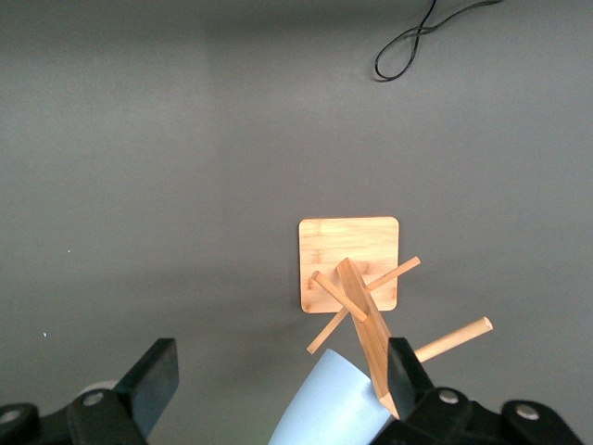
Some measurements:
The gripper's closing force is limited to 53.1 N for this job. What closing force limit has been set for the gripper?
The gripper's closing force is limited to 53.1 N.
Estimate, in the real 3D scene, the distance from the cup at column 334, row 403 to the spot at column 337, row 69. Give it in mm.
453 mm.
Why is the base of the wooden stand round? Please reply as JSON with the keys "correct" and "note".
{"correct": false, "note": "The base is not round; it is square with rounded corners."}
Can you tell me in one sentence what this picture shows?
Seen from above, a wooden stand with pegs and a square base sits on a plain grey surface with a light blue cup by it, while dark gripper fingers reach in from the bottom and a black cable lies at the top.
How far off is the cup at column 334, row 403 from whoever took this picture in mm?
286 mm.
